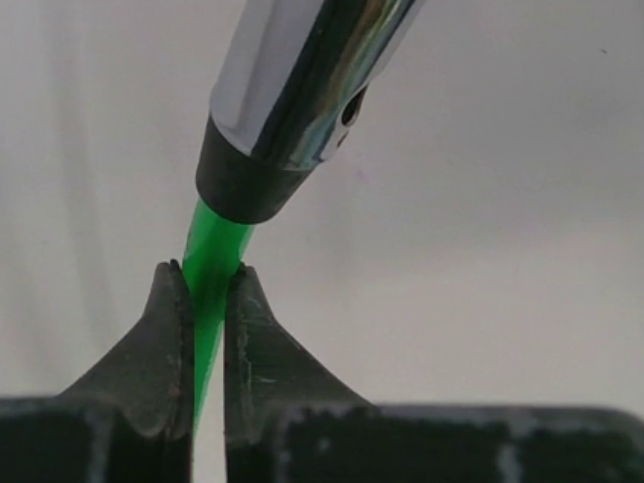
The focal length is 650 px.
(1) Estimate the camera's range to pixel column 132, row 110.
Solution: 0.304 m
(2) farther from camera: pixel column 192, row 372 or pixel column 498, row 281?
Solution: pixel column 498, row 281
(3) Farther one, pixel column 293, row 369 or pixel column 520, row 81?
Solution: pixel column 520, row 81
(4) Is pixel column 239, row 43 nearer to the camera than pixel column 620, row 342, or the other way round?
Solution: pixel column 239, row 43
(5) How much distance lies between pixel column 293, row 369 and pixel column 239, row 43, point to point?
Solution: 0.047 m
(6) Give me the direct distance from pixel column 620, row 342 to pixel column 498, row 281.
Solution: 0.085 m
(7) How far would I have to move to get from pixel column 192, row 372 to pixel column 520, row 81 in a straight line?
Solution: 0.352 m
